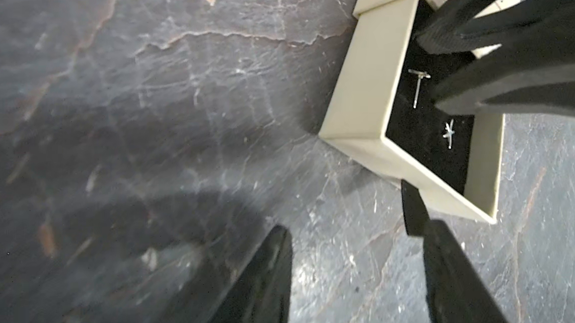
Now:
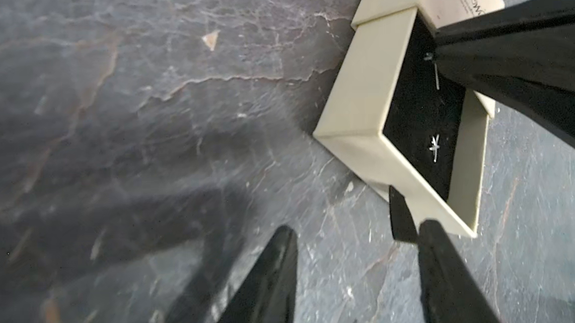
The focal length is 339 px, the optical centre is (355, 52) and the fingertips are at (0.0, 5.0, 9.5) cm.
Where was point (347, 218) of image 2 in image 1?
[350, 186]
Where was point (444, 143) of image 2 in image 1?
[460, 127]
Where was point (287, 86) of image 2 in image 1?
[290, 47]
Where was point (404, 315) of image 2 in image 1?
[411, 291]
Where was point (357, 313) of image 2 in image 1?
[359, 281]
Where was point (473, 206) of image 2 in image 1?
[492, 191]
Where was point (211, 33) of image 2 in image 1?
out of view
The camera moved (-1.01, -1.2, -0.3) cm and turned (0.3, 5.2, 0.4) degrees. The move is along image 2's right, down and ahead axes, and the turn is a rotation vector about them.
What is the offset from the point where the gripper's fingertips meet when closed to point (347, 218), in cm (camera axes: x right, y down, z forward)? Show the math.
Match in image 1: (350, 186)
Lens distortion: small
With the camera's turn undone = (350, 186) rotated by (-0.3, -5.2, -0.4) degrees = (320, 189)
Disparity in y = 189 - 218 = -29 px
Pixels from centre = 189 - 52 = 137 px
Depth = (focal length · move down - pixels from centre · move ahead) / disparity = (339 · (-1.2) - 137 · (-0.3)) / (-29) = (-406.8 - (-41.1)) / (-29) = -365.7 / (-29) = 12.6 cm
Right of the camera ≈ -0.3 cm
Down from the camera ≈ 5.8 cm
Offset = (right, down, depth) - fingertips = (-0.3, 5.8, 12.6) - (0.0, 5.0, 9.5) = (-0.3, 0.8, 3.1) cm
Would closing now pinch that exact spot? no
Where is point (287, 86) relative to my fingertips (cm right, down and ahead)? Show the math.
Match in image 1: (290, 47)
Lens distortion: small, but non-square pixels can throw off triangulation
Depth ≈ 12.1 cm
Right of the camera = (x - centre x) · depth / focal length = (287 - 355) · 12.1 / 339 = -2.4 cm
Down from the camera = (y - centre y) · depth / focal length = (86 - 52) · 12.1 / 339 = 1.2 cm
Offset = (right, down, depth) - fingertips = (-2.4, 1.2, 12.1) - (0.0, 5.0, 9.5) = (-2.4, -3.8, 2.6) cm
Would closing now pinch that exact spot? no
